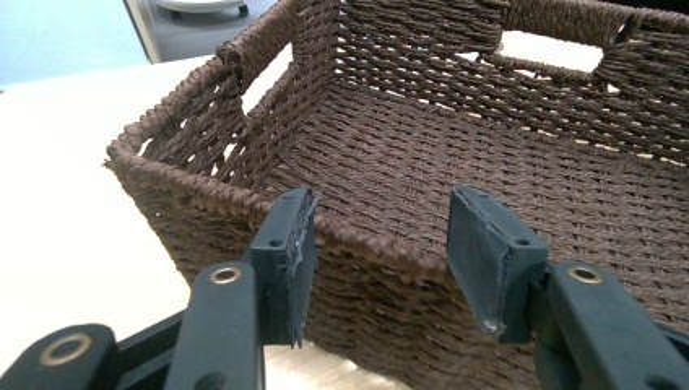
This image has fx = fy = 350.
> For the log: distance between the surface at (190, 103) and the surface at (56, 306)?
Around 15 cm, point to point.
> What distance separates the surface at (190, 103) from the camera?
It's 19 cm away.
> Distance of the surface at (75, 112) from the lens?
Looks like 33 cm.
> For this image, determine the depth of the surface at (273, 226).
Roughly 8 cm.
